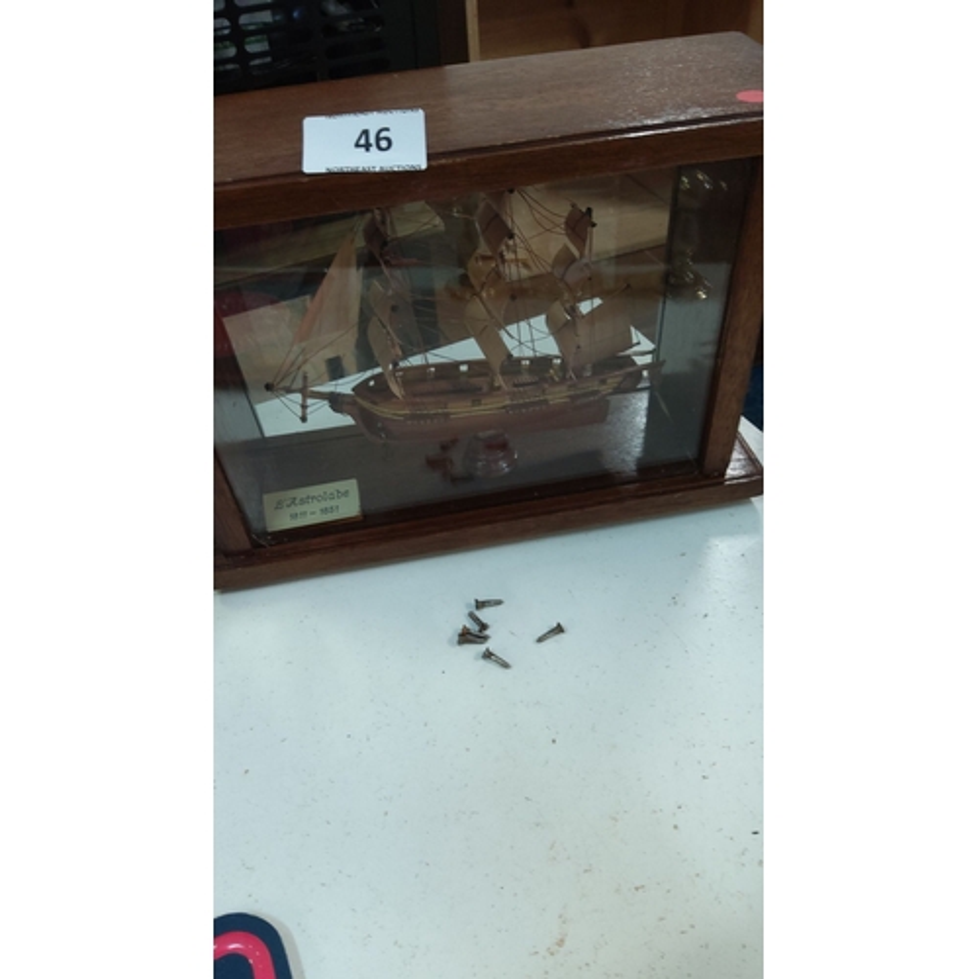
**Question:** What distance is there between the wooden case frame seen at (504, 155) and the wooden display case seen at (488, 308)?
A) 173 mm B) 95 mm C) 315 mm
**Answer:** B

**Question:** Between the point at (607, 292) and the wooden case frame, what's closest to the camera?
A) the point at (607, 292) B) the wooden case frame
**Answer:** B

**Question:** For the log: distance between the model sailing ship seen at (494, 308) and the point at (607, 292)?
A) 122 mm B) 48 mm C) 77 mm D) 195 mm
**Answer:** B

**Question:** Please tell me the depth of the ship model hull as seen from the camera.
A) 165 mm B) 1156 mm C) 604 mm D) 316 mm
**Answer:** C

